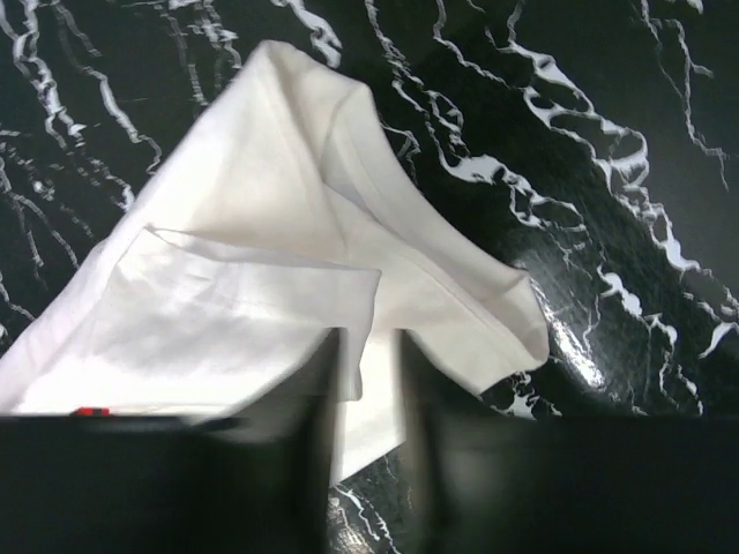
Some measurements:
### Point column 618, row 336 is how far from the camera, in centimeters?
25.4 cm

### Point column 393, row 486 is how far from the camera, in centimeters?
30.6 cm

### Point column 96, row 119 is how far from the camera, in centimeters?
31.4 cm

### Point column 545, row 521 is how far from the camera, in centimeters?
3.6 cm

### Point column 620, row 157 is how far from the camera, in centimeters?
23.9 cm

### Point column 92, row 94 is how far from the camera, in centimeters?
31.2 cm

